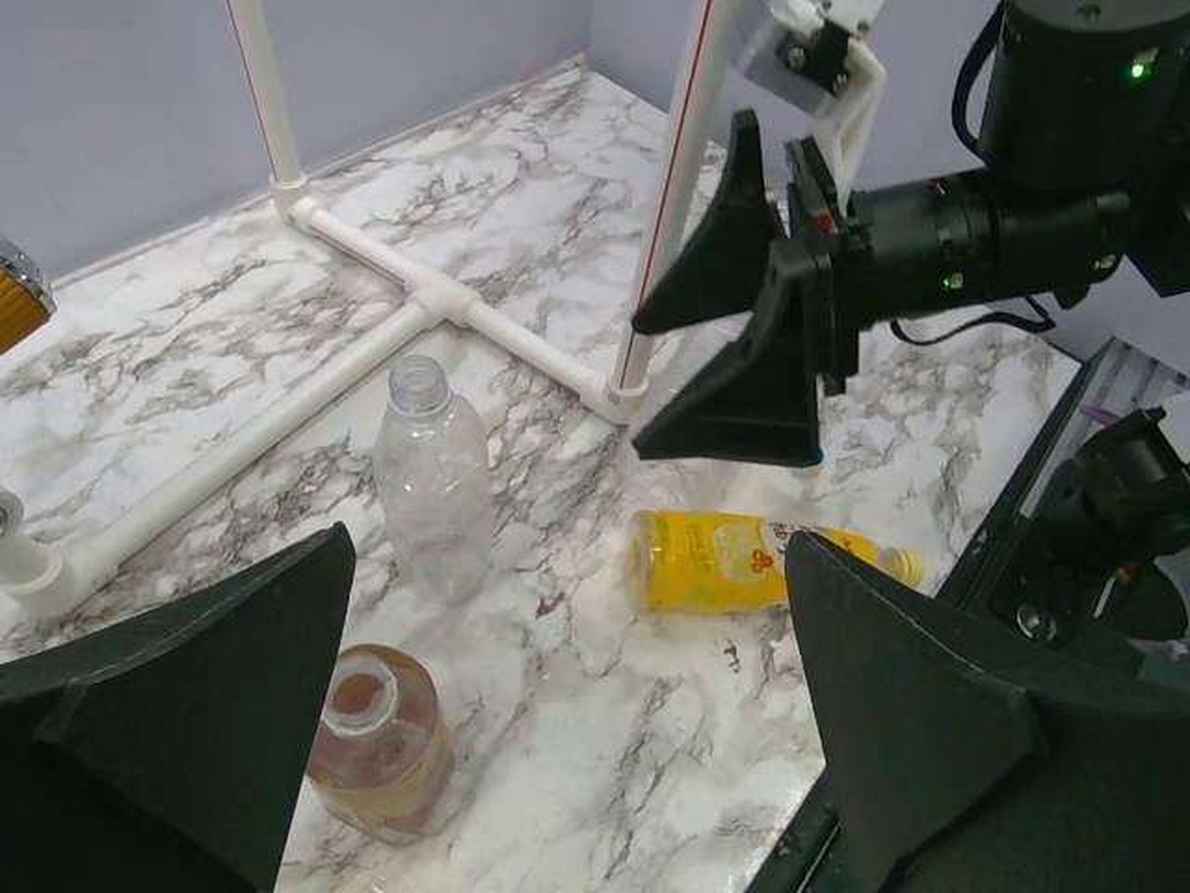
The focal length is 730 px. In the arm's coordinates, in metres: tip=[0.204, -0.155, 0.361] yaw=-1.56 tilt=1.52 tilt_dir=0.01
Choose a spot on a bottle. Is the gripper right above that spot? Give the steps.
Bottle: at (432, 473)
Where the gripper would land: (512, 845)
Error right in the picture: about -0.057 m
Error up in the picture: about 0.147 m
Picture right, in the arm's axes = (cos(yaw), sin(yaw)) = (cos(-1.56), sin(-1.56)) = (0.011, -1.000)
Picture up, in the arm's axes = (-sin(yaw), cos(yaw)) = (1.000, 0.011)
Move = error right * picture right + error up * picture up = -0.057 * (0.011, -1.000) + 0.147 * (1.000, 0.011) = (0.146, 0.059) m
Target = tip + move = (0.204, -0.155) + (0.146, 0.059) = (0.350, -0.096) m
Length of the move = sqrt(0.146^2 + 0.059^2) = 0.157 m
Lined up (within 0.02 m)? 0.157 >= 0.02, so no
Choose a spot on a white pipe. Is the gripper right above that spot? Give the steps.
White pipe: at (703, 56)
Where the gripper would land: (512, 845)
Error right in the picture: about 0.062 m
Error up in the picture: about 0.303 m
Picture right, in the arm's axes = (cos(yaw), sin(yaw)) = (cos(-1.56), sin(-1.56)) = (0.011, -1.000)
Picture up, in the arm's axes = (-sin(yaw), cos(yaw)) = (1.000, 0.011)
Move = error right * picture right + error up * picture up = 0.062 * (0.011, -1.000) + 0.303 * (1.000, 0.011) = (0.304, -0.059) m
Target = tip + move = (0.204, -0.155) + (0.304, -0.059) = (0.508, -0.214) m
Length of the move = sqrt(0.304^2 + (-0.059)^2) = 0.310 m
Lined up (within 0.02 m)? 0.310 >= 0.02, so no
